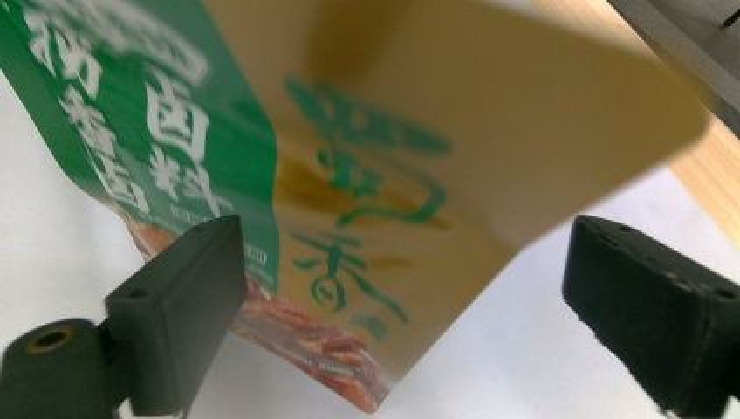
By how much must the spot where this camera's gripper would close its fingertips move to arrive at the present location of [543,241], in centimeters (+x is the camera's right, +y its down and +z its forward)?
(10.8, 1.5, 14.2)

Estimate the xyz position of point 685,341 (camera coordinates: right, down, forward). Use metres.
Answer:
(0.054, 0.023, 0.065)

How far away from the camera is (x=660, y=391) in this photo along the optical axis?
70 mm

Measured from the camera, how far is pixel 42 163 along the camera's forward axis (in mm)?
266

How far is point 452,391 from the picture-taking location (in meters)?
0.216

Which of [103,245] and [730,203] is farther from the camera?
[730,203]

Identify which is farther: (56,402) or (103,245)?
(103,245)

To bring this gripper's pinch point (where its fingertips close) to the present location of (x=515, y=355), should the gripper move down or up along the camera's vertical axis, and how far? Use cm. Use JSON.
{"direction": "down", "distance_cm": 8.1}

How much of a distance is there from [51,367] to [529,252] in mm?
251

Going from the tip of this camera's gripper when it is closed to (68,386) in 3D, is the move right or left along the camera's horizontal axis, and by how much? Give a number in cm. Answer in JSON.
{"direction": "left", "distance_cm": 4.7}

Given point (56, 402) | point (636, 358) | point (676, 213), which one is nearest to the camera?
point (56, 402)

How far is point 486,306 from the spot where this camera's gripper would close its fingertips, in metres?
0.150

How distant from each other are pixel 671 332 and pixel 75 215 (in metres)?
0.311

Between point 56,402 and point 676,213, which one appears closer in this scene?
point 56,402

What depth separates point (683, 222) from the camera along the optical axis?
0.264 meters

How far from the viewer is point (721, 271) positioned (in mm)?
252

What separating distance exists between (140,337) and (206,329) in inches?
0.68

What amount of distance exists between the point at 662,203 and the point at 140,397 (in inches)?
12.79

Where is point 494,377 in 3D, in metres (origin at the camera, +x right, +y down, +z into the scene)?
(0.073, 0.099, 0.220)

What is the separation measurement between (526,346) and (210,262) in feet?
0.691

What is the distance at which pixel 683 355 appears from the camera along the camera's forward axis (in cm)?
6.5

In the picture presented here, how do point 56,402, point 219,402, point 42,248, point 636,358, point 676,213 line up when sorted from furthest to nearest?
point 676,213 > point 42,248 > point 219,402 > point 636,358 > point 56,402

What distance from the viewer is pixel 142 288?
0.060 metres

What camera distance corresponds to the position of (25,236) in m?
0.245

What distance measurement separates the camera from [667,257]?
74 millimetres

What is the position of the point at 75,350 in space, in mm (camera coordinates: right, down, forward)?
(-39, 19, 50)

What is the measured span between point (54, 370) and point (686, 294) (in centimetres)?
9.6
